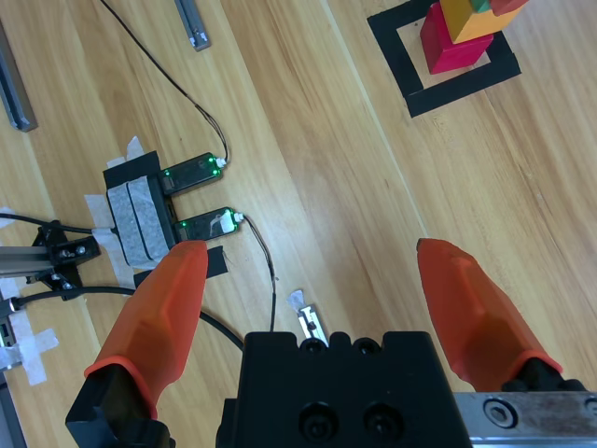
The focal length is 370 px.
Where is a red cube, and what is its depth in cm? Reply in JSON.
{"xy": [448, 42], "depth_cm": 28.2}
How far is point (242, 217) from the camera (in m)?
0.326
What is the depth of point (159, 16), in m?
0.348
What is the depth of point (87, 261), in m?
0.345
